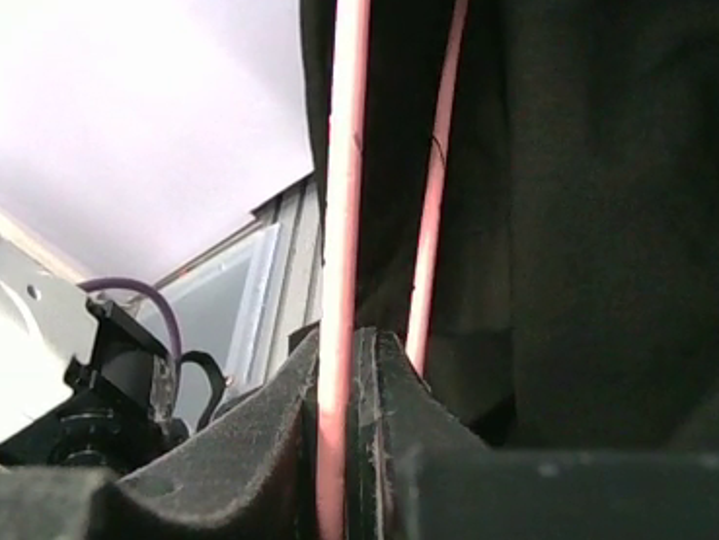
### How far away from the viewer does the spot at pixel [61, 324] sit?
13.4 inches

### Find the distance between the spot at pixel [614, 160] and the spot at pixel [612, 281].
1.4 inches

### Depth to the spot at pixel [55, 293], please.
13.8 inches

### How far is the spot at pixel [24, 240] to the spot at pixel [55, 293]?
15.8 inches

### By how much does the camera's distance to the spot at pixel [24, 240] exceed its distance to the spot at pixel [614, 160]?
19.6 inches

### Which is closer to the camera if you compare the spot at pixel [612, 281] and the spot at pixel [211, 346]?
The spot at pixel [612, 281]

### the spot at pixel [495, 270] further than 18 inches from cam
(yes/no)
No

